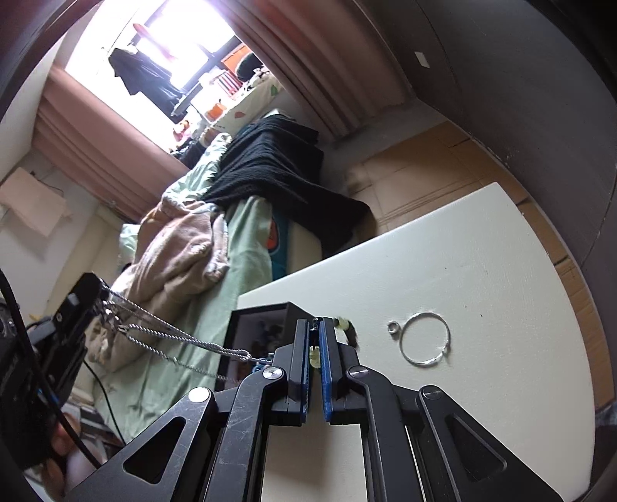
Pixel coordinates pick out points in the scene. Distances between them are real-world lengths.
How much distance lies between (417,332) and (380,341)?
0.123 feet

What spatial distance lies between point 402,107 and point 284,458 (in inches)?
66.19

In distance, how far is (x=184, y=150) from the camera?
164.4 centimetres

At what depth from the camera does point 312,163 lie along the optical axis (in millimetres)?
1028

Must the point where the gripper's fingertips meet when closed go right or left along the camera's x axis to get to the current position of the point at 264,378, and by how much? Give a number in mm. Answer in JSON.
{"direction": "left", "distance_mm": 17}

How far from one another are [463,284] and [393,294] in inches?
2.93

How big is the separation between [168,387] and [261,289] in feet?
1.084

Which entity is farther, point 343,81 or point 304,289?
point 343,81

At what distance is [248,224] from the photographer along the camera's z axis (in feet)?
1.862

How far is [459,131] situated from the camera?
0.832 meters

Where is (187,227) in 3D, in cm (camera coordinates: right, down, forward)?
(-32.3, -10.0, 55.3)

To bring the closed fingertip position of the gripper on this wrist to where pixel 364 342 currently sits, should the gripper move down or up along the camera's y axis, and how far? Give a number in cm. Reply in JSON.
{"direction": "down", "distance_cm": 4.2}

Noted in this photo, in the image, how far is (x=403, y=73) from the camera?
3.282 feet

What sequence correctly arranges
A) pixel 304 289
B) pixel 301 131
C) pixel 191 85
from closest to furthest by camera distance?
pixel 304 289, pixel 301 131, pixel 191 85

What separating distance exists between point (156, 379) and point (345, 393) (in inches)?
23.75

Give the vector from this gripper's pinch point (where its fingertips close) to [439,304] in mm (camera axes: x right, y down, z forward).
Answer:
(120, 0, 71)

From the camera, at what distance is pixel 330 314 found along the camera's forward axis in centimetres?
27.4

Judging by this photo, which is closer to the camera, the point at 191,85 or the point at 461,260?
the point at 461,260

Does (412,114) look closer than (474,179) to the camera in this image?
No

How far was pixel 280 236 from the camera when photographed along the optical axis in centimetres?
69.5

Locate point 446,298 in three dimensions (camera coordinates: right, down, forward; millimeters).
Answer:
(127, 31, 199)

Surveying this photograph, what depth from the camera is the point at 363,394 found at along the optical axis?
2.70 inches

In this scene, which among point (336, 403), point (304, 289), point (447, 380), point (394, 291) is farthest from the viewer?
point (304, 289)

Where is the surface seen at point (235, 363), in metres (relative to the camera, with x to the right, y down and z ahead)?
(-0.097, 0.124, 0.274)

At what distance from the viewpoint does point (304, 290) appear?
0.319 metres

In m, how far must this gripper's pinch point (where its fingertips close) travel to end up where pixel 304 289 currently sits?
0.191

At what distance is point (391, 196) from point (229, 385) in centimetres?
89.7
